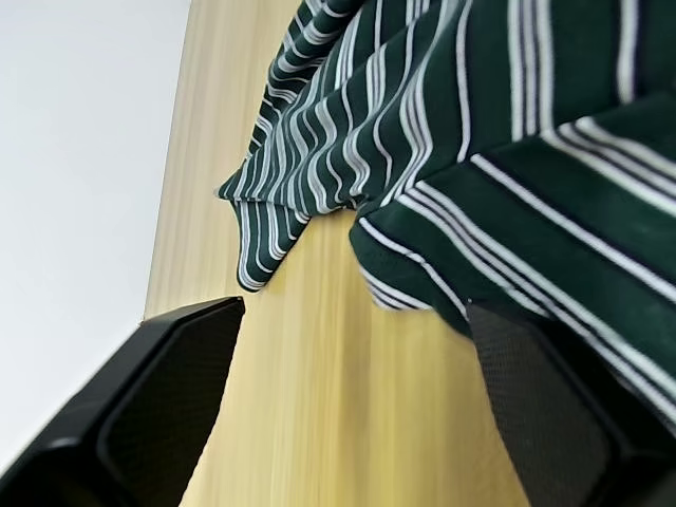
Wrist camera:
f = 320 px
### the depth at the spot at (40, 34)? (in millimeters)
Approximately 590 mm

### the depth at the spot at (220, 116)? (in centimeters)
Approximately 43.5 cm

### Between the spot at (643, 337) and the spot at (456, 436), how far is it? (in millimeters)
Approximately 65 mm

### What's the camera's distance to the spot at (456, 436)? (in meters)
Approximately 0.112 m

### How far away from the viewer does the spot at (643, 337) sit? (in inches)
Approximately 2.8 in

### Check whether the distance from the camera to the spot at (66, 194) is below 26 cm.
Nope

